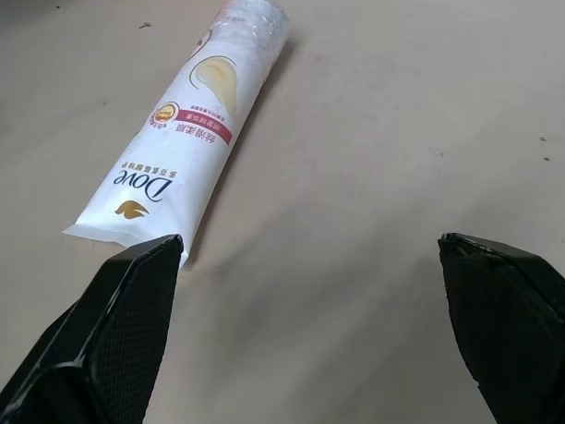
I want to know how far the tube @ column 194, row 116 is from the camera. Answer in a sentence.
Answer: The camera's distance to the tube @ column 194, row 116 comes out to 15.6 centimeters.
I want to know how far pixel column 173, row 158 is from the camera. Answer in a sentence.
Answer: The camera's distance to pixel column 173, row 158 comes out to 14.8 centimeters.
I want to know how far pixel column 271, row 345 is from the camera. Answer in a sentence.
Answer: The camera's distance to pixel column 271, row 345 comes out to 11.7 centimeters.
